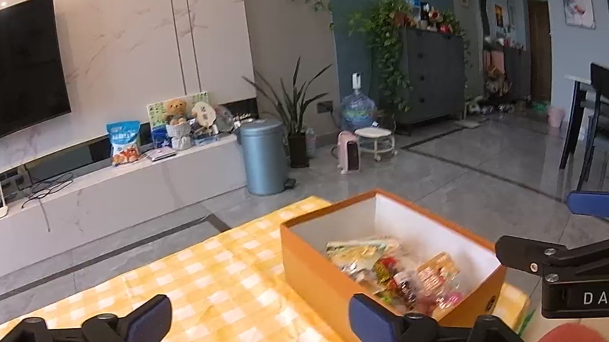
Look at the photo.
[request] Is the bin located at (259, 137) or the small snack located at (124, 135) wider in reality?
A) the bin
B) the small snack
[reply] A)
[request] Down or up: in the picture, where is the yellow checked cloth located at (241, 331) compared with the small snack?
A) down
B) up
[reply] A)
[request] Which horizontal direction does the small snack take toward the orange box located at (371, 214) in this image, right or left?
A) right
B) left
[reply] A)
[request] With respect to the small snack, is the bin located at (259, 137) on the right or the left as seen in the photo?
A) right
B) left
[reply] A)
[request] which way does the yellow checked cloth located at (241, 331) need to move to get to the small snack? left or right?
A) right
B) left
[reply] B)
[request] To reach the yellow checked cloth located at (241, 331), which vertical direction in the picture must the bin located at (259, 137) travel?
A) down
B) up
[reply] A)
